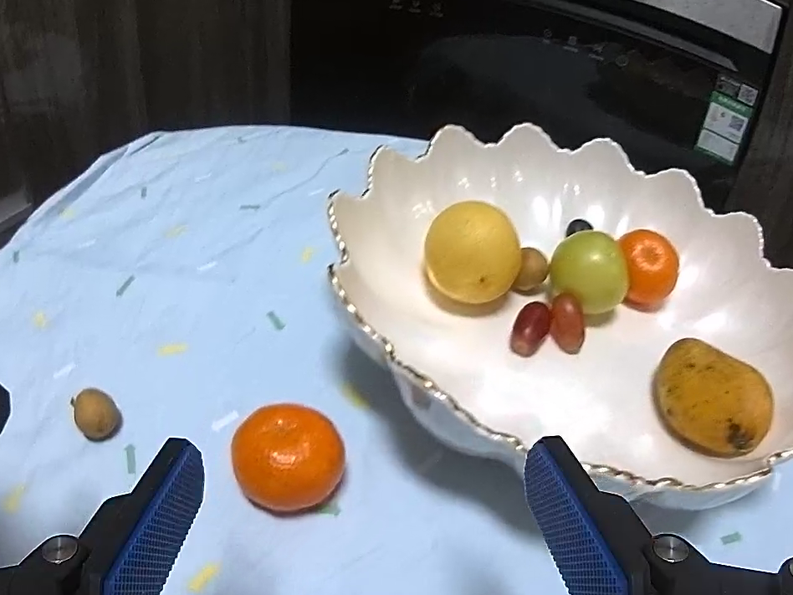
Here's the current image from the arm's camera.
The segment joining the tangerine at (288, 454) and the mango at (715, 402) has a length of 19 centimeters.
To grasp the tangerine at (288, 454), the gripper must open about 4 centimeters.
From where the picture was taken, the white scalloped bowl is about 24 centimeters away.
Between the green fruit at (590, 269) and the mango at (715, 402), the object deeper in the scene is the green fruit.
